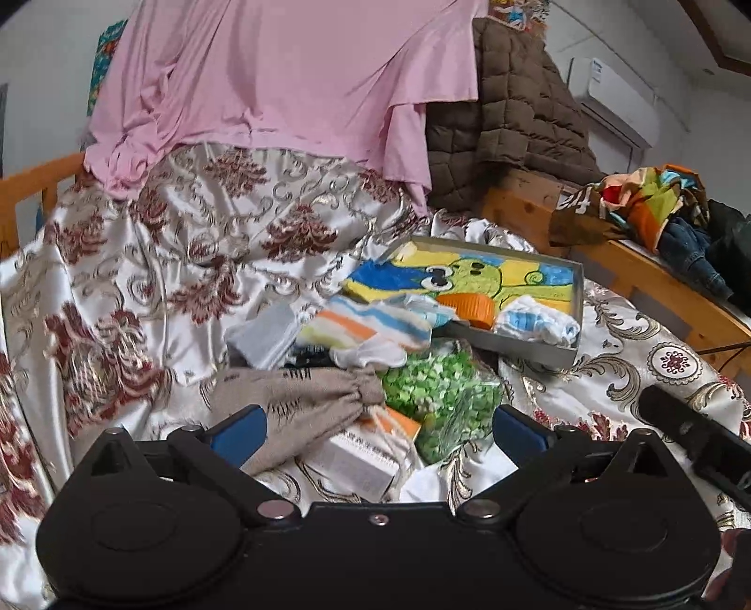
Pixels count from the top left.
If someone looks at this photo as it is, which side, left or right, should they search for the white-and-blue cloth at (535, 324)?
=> right
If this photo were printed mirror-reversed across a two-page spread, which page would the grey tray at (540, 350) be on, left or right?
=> left
